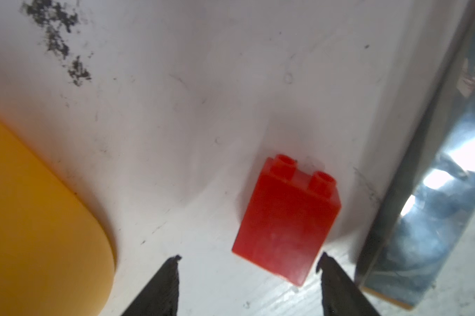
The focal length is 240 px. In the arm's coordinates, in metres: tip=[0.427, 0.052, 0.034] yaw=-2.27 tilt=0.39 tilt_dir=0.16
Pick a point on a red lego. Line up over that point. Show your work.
Red lego: at (295, 203)
Where the gripper would land: (251, 261)
Offset right in the image ~ 0.017 m
Offset up in the image ~ 0.028 m
Image right, in the arm's axes = (cos(yaw), sin(yaw)) = (cos(-2.27), sin(-2.27)) = (-0.644, -0.765)
Image up, in the arm's axes = (-sin(yaw), cos(yaw)) = (0.765, -0.644)
Move = offset right * image right + offset up * image up = 0.017 * (-0.644, -0.765) + 0.028 * (0.765, -0.644) = (0.010, -0.031) m
New position = tip + move = (0.427, 0.052) + (0.010, -0.031) = (0.437, 0.021) m
Length of the move = sqrt(0.010**2 + (-0.031)**2) = 0.033 m
Lined up before moving (within 0.02 m)? 0.033 >= 0.02, so no
